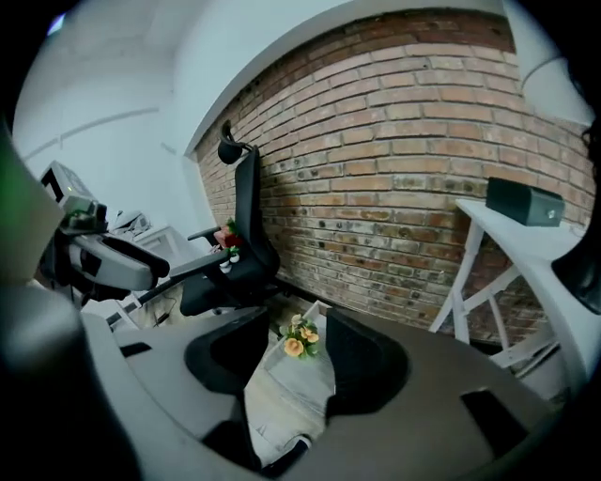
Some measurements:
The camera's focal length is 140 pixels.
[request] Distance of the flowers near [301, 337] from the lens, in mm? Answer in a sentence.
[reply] From where the picture was taken, the flowers near [301, 337] is about 332 mm away.
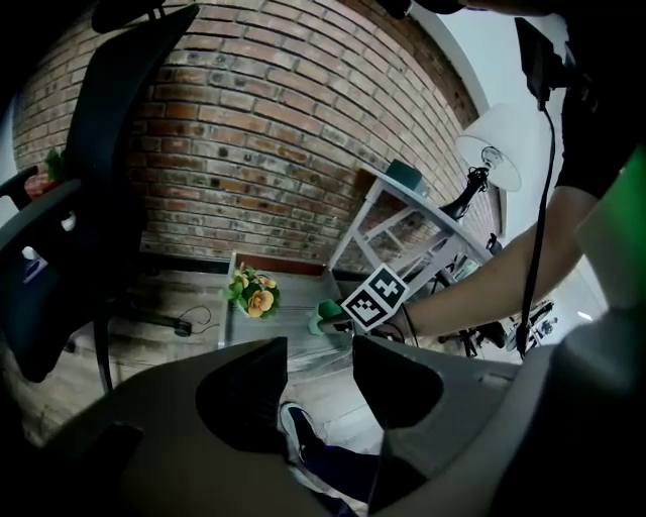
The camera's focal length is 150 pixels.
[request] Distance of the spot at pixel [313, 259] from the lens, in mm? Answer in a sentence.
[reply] From where the picture was taken, the spot at pixel [313, 259] is about 917 mm away.
